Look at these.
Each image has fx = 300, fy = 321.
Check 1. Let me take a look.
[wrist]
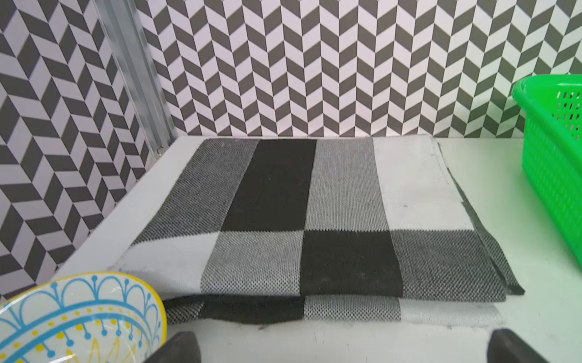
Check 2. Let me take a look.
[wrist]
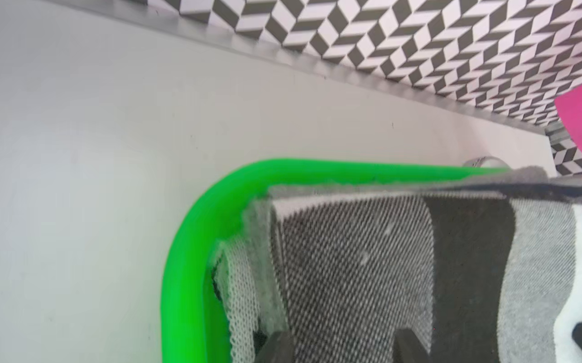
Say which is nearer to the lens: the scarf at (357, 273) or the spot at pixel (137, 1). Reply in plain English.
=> That would be the scarf at (357, 273).
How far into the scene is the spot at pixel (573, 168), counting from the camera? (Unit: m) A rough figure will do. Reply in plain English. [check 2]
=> The depth is 0.62 meters.
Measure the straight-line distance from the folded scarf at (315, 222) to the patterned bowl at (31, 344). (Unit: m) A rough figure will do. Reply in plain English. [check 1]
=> They're about 0.22 meters apart.
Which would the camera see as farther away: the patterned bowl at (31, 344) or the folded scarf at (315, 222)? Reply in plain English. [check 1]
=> The folded scarf is further.
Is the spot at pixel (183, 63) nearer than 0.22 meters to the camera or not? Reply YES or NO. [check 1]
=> NO.
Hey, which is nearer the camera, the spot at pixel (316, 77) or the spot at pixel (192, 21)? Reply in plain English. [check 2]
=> The spot at pixel (192, 21), it seems.
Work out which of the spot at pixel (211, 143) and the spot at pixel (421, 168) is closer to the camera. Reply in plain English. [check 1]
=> The spot at pixel (421, 168) is closer to the camera.
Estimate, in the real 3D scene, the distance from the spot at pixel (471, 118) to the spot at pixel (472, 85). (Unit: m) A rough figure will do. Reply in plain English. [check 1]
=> Roughly 0.05 meters in a straight line.
